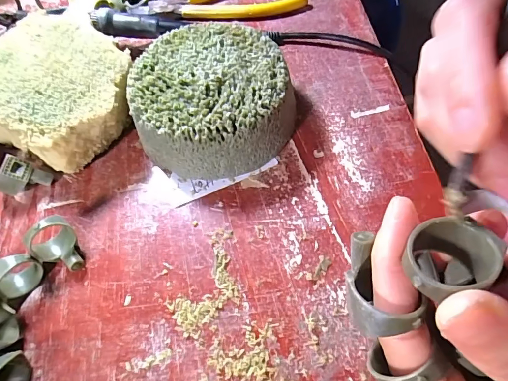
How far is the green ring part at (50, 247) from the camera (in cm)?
20.7
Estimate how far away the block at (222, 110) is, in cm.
24.3
